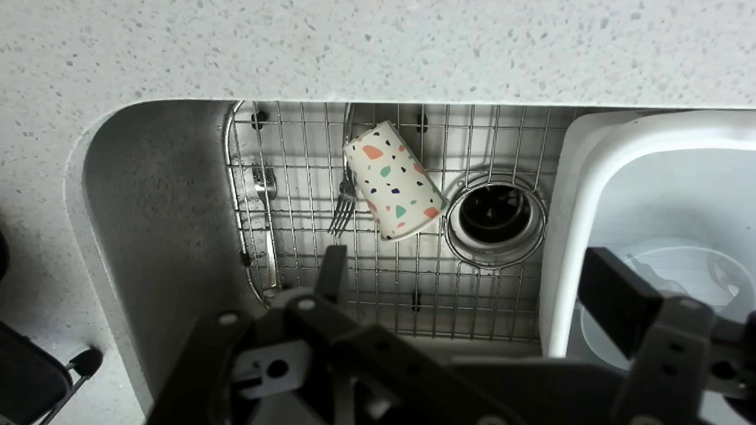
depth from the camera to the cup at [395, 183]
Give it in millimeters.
Roughly 436mm

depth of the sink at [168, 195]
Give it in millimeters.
Roughly 442mm

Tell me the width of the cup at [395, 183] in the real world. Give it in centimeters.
Roughly 6.9cm

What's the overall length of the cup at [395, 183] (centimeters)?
Roughly 11.5cm

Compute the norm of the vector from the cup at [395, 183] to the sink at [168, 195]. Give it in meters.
Roughly 0.231m

